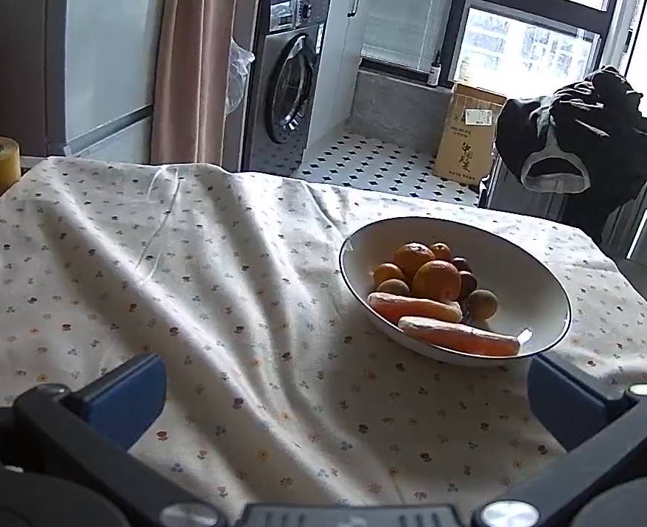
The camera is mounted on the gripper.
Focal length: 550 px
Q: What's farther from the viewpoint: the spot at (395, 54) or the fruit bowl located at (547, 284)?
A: The spot at (395, 54).
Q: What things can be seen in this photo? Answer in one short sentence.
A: A bowl of fruit and carrot-like items on a floral tablecloth, with a washing machine, a curtain, a cardboard box, dark clothing and a window behind.
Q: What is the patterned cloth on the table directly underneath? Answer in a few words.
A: The wide bowl of food.
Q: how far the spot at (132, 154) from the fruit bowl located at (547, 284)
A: 42.2 inches.
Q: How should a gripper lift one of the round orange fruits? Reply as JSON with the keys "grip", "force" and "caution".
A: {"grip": "close the jaws around opposite sides of the fruit from above", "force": "gentle", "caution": "avoid squashing it or knocking the neighbouring items"}
